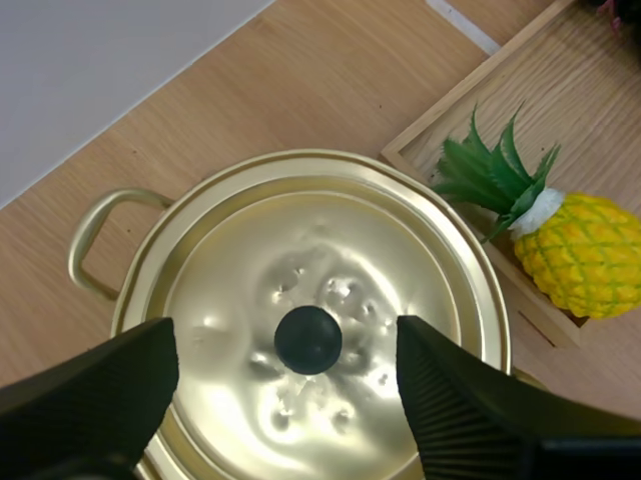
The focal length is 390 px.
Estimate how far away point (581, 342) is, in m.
0.216
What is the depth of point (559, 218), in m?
0.194
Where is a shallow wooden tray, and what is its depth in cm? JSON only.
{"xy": [575, 75], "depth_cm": 27.0}
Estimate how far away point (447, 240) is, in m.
0.177
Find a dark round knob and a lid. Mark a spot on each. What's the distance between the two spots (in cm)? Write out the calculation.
Dark round knob: pixel (307, 339), depth ≈ 15.4 cm
Lid: pixel (283, 267), depth ≈ 17.3 cm
Difference in the image plane ≈ 2.9 cm
Depth difference = 17.3 - 15.4 = 1.9 cm
Total distance = √(difference in the image plane² + depth difference²) = √(2.9² + 1.9²) = 3.5 cm
